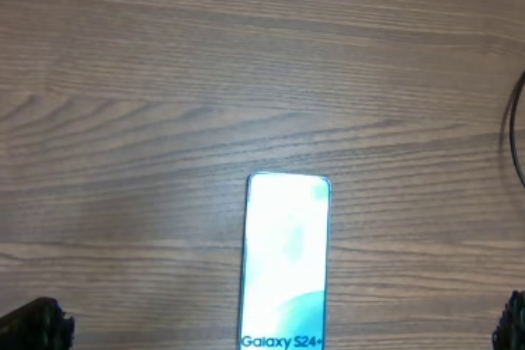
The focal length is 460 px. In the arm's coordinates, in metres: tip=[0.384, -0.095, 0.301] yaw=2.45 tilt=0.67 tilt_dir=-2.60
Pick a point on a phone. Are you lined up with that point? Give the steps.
Phone: pixel (289, 197)
Going straight down, the gripper lands at: (195, 261)
Offset right in the image ≈ 0.080 m
Offset up in the image ≈ 0.057 m
Image right, in the arm's axes = (cos(yaw), sin(yaw)) = (cos(2.45), sin(2.45)) = (-0.770, 0.638)
Image up, in the arm's axes = (-sin(yaw), cos(yaw)) = (-0.638, -0.770)
Move = offset right · image right + offset up · image up = 0.080 · (-0.770, 0.638) + 0.057 · (-0.638, -0.770) = (-0.098, 0.007) m
Goal = tip + move = (0.384, -0.095) + (-0.098, 0.007) = (0.286, -0.088) m
Length of the move = √((-0.098)² + 0.007²) = 0.098 m
Lined up (within 0.02 m)? 0.098 ≥ 0.02, so no
